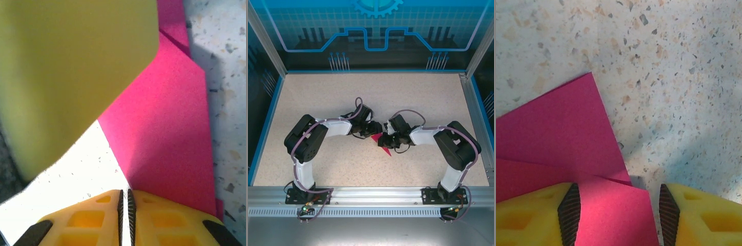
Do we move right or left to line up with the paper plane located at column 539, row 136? left
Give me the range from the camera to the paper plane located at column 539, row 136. Roughly 7.9 centimetres from the viewpoint.
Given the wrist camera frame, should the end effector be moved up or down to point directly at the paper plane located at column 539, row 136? It's up.
